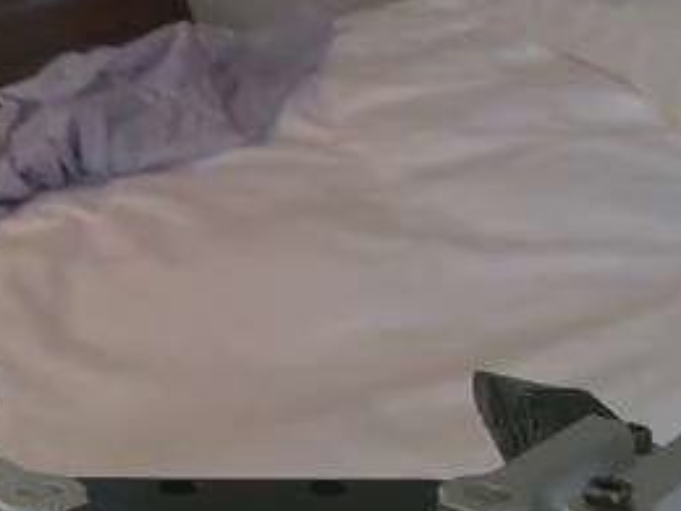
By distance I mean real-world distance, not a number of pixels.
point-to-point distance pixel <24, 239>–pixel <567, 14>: 0.7 metres
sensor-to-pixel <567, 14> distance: 1.2 metres
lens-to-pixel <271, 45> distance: 1.5 metres
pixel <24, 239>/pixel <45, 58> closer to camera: Pixel <24, 239>
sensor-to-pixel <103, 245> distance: 1.0 metres
